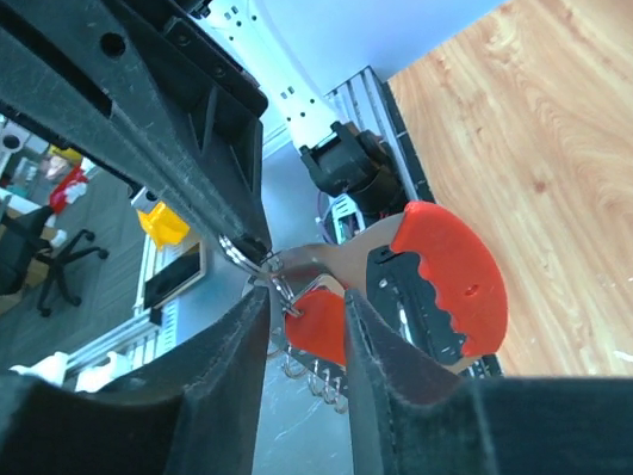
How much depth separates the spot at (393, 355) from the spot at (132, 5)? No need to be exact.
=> Depth difference is 8 cm.
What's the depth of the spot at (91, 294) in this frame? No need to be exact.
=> Roughly 290 cm.
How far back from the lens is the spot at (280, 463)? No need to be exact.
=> It's 54 cm away.
